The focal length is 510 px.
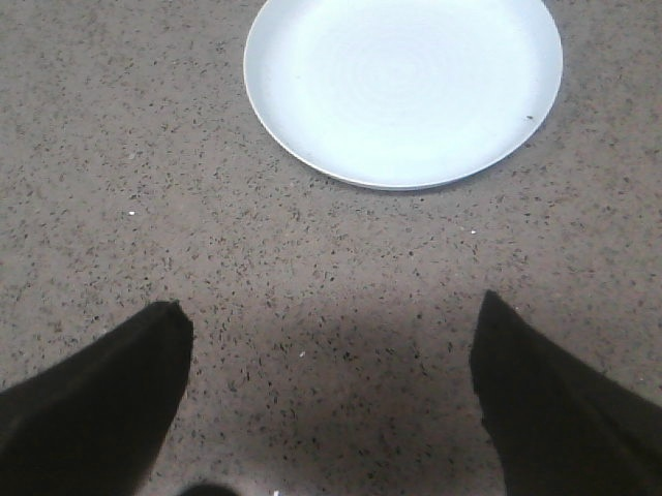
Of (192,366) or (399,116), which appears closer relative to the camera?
(192,366)

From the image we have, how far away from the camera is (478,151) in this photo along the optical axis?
0.286 m

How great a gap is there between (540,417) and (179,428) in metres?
0.197

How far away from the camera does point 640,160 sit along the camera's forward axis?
0.912ft

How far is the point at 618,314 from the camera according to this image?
24.4 cm

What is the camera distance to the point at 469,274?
259 mm

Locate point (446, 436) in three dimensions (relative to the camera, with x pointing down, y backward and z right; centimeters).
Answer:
(9.4, -22.8, 5.1)

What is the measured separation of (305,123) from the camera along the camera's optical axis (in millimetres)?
305

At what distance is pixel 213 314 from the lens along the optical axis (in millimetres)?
261

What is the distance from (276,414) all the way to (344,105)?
7.12 inches

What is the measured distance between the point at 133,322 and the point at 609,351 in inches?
8.74

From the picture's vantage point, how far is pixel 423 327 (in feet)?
0.818

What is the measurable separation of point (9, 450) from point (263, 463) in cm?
18.5

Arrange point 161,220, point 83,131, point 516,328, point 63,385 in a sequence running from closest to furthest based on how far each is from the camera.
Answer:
point 63,385 → point 516,328 → point 161,220 → point 83,131

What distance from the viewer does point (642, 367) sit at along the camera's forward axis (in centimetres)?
23.3

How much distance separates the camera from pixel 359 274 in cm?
26.4

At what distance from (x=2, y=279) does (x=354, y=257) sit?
0.633 feet

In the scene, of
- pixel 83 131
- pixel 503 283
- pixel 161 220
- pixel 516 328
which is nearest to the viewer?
pixel 516 328

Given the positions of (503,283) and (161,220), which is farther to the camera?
(161,220)

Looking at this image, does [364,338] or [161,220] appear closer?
[364,338]

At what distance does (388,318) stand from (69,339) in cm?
16.3

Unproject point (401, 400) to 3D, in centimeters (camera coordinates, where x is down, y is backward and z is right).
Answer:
(8.1, -23.6, 3.2)

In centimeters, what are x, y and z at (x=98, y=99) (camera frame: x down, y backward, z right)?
(-8.1, -33.0, -15.0)
